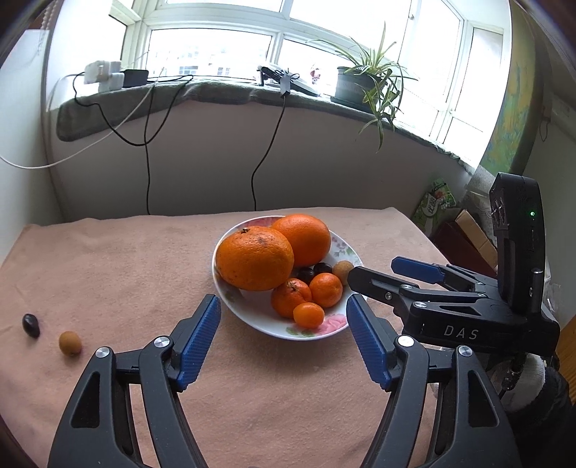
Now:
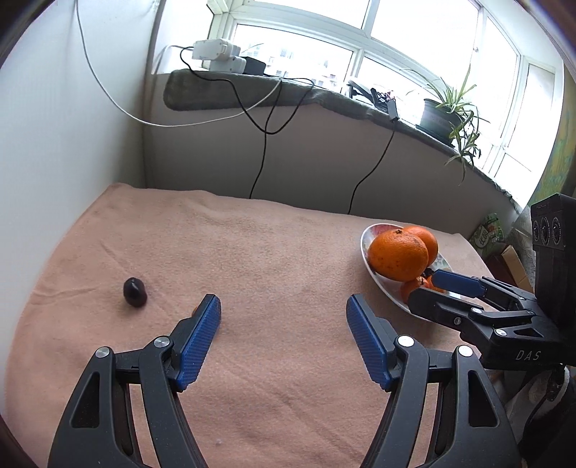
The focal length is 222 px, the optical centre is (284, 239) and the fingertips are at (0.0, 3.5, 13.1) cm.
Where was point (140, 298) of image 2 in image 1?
[34, 330]
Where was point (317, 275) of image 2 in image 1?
[169, 292]
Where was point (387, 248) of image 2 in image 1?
[223, 255]
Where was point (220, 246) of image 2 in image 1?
[89, 274]
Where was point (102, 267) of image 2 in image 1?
[16, 306]
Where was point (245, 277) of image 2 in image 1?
[103, 302]
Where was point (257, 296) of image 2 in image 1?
[110, 321]
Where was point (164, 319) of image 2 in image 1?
[48, 346]
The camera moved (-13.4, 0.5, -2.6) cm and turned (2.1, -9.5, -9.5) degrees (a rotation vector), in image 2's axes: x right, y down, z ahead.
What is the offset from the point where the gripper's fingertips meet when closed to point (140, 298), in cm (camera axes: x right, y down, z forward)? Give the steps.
Match in image 1: (34, 330)
Lens distortion: too large to triangulate
Depth ≈ 16.7 cm
Right of the camera ≈ -13.1 cm
Down from the camera ≈ 5.4 cm
From the fingertips = (right, down, depth) - fingertips = (-13.1, 5.4, 16.7) - (0.0, 3.5, 13.1) = (-13.1, 1.9, 3.6) cm
Would the fingertips close on that exact spot? no
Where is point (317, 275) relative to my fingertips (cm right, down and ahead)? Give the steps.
Match in image 1: (169, 292)
Lens distortion: too large to triangulate
Depth ≈ 25.3 cm
Right of the camera ≈ 3.9 cm
Down from the camera ≈ 4.2 cm
From the fingertips = (right, down, depth) - fingertips = (3.9, 4.2, 25.3) - (0.0, 3.5, 13.1) = (3.9, 0.7, 12.2) cm
Would the fingertips close on that exact spot? no
